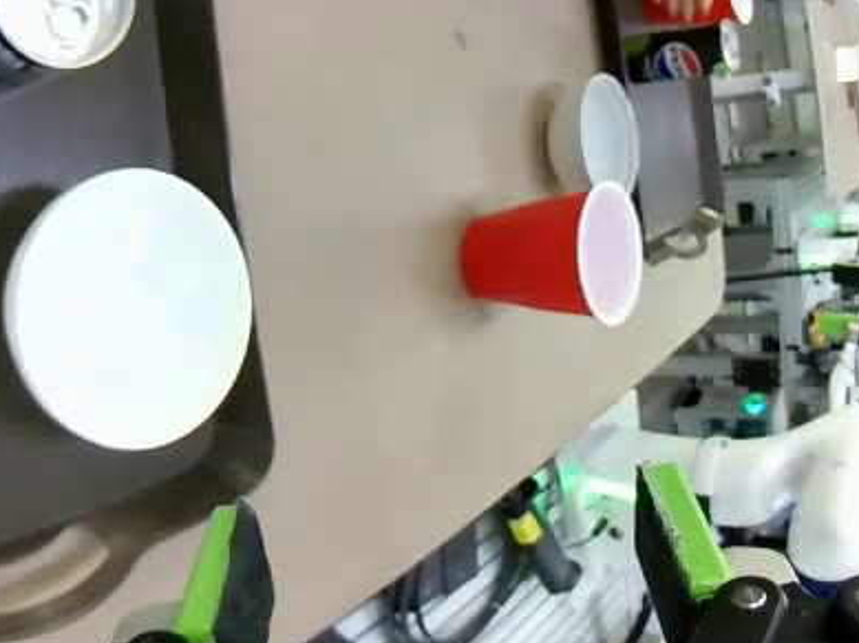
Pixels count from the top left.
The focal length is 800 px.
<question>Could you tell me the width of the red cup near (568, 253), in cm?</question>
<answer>About 8.0 centimetres, judging by the image.</answer>
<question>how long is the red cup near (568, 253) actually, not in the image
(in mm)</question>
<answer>It comes to about 132 millimetres.</answer>
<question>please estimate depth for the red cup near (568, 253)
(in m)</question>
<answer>The red cup near (568, 253) sits about 0.524 metres away.</answer>
